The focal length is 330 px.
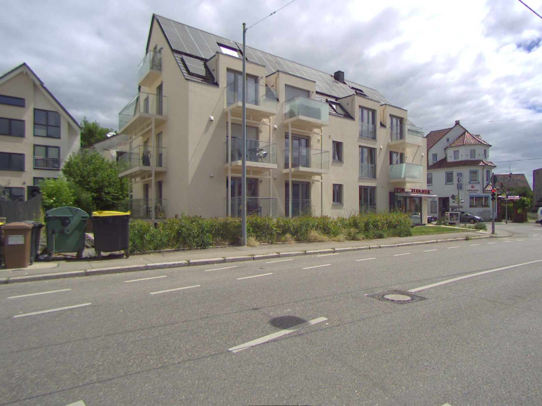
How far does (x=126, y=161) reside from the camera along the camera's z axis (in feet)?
93.1

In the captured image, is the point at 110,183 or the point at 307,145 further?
the point at 110,183

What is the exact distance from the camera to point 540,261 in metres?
9.42

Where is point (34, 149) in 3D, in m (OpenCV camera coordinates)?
(-20.55, -4.46, 29.63)

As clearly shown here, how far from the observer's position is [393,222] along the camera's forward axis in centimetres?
1866

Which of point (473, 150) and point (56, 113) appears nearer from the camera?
point (56, 113)

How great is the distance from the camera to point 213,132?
55.8 ft

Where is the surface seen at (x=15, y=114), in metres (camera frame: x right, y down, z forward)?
(-21.17, -7.03, 28.34)

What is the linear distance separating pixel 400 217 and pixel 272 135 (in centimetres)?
868

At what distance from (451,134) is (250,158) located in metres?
40.9

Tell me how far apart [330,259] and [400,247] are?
5034 millimetres

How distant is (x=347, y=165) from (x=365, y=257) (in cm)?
1329

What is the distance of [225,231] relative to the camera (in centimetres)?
1249

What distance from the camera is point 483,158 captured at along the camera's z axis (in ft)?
149

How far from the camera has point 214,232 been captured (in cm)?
1241

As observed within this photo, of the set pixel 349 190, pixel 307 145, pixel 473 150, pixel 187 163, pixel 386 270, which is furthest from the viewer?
pixel 473 150

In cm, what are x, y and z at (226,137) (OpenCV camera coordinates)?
(-219, -309, 1648)

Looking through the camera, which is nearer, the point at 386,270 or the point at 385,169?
the point at 386,270

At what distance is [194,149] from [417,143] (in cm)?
2008

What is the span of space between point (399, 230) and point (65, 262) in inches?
615

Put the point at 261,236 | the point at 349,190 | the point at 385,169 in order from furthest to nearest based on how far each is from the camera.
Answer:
the point at 385,169, the point at 349,190, the point at 261,236

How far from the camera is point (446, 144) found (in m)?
47.1

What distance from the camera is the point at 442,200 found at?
49.6 meters
